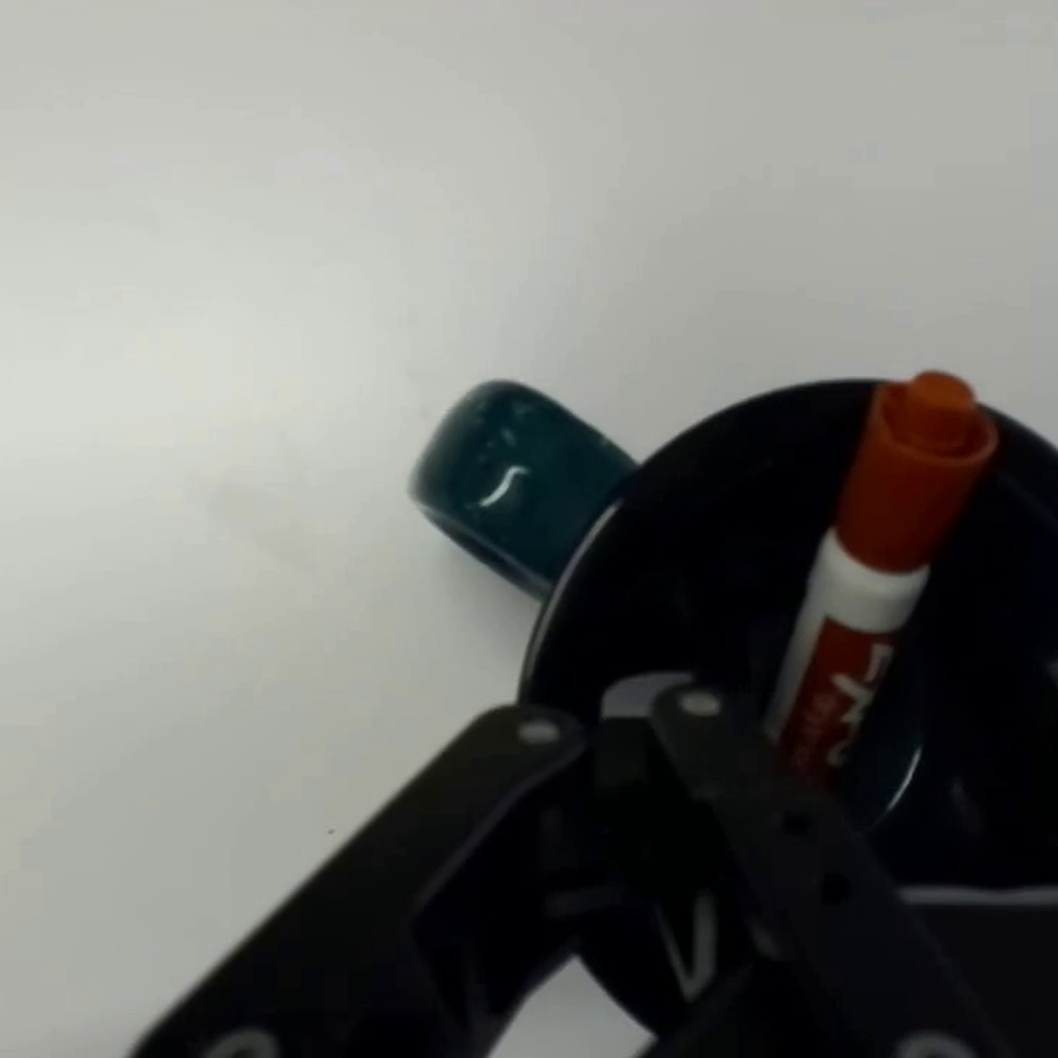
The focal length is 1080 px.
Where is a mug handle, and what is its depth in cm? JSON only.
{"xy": [519, 472], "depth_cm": 16.6}
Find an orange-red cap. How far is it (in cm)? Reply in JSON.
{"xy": [930, 438], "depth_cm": 14.3}
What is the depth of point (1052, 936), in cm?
9.2
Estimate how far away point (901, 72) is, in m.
0.263
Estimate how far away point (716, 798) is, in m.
0.101
